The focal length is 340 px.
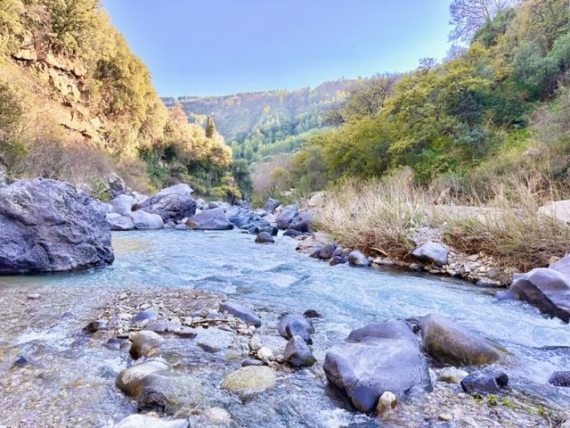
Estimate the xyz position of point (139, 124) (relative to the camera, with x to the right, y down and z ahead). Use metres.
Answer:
(-10.15, -6.24, 24.02)

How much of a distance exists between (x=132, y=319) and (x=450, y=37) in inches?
1046

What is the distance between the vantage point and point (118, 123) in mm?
22156

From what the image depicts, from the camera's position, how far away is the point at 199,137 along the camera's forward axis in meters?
30.9

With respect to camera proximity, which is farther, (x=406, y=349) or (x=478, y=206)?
(x=478, y=206)

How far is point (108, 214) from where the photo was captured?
10008 millimetres

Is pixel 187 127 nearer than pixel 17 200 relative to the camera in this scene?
No

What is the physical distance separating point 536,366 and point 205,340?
215 cm

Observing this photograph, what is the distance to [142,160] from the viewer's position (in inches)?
955

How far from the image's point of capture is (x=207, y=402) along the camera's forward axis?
1722 mm

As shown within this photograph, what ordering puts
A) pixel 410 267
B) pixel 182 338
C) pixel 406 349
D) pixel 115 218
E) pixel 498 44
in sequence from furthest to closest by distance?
1. pixel 498 44
2. pixel 115 218
3. pixel 410 267
4. pixel 182 338
5. pixel 406 349

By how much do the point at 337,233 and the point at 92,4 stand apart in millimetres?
19035

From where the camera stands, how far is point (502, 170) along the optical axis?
8.62m

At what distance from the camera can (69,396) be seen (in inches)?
67.9

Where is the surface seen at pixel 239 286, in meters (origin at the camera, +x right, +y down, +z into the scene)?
(-0.54, 0.86, 4.08)

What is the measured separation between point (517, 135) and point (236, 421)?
12.7 metres

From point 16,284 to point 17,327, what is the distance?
4.89 feet

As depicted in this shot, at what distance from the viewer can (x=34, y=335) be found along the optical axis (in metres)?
2.42

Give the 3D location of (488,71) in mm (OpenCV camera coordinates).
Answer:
(7345, -5127, 12430)

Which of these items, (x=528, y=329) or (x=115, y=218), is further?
(x=115, y=218)

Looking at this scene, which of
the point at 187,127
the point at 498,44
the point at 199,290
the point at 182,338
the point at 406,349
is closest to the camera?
the point at 406,349

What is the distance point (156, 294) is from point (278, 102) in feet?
243

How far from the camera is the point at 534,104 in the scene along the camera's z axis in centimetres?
1182
